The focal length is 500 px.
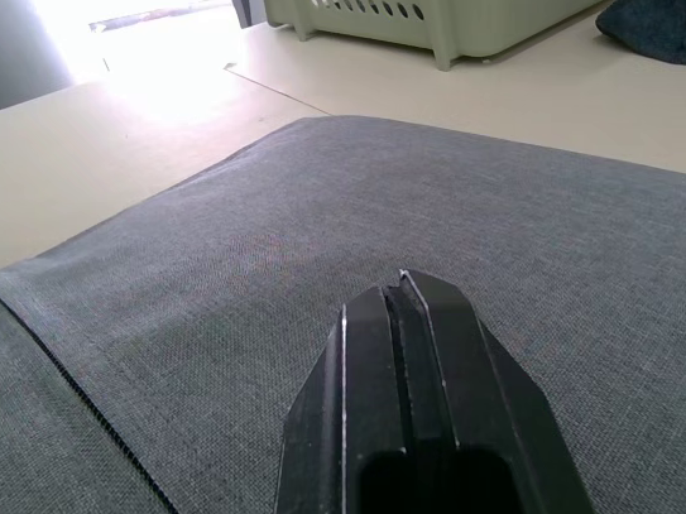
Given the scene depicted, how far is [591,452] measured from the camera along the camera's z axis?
8.1 centimetres

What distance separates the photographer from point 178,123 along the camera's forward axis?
0.409m

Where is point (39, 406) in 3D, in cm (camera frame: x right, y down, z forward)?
(-7.0, 3.4, 11.5)

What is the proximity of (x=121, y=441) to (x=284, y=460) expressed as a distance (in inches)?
2.14

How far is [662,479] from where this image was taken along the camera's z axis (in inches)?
3.06

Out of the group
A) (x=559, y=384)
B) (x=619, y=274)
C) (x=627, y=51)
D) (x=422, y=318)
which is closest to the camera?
(x=422, y=318)

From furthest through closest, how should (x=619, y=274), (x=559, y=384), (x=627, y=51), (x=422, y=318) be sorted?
(x=627, y=51) > (x=619, y=274) > (x=559, y=384) > (x=422, y=318)

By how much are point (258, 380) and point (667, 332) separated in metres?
0.086

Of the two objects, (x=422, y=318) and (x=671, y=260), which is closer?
(x=422, y=318)

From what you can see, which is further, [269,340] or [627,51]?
[627,51]

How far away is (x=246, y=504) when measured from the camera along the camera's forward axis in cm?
8.0

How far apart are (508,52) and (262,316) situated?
1.165 ft

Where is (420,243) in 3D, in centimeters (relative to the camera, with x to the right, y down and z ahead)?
(2.1, -0.4, 13.9)

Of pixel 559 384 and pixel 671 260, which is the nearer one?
pixel 559 384

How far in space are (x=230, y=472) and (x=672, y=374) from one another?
0.276ft

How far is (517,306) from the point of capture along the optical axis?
113 millimetres

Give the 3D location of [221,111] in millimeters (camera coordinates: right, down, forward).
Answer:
(-101, -121, 412)

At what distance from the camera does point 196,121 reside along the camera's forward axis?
1.326 ft

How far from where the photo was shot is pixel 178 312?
0.127 meters

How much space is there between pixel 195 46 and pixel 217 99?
0.222 metres

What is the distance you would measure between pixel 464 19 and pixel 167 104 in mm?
271

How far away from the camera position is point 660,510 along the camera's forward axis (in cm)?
7.4

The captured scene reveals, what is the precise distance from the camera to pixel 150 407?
0.339 ft
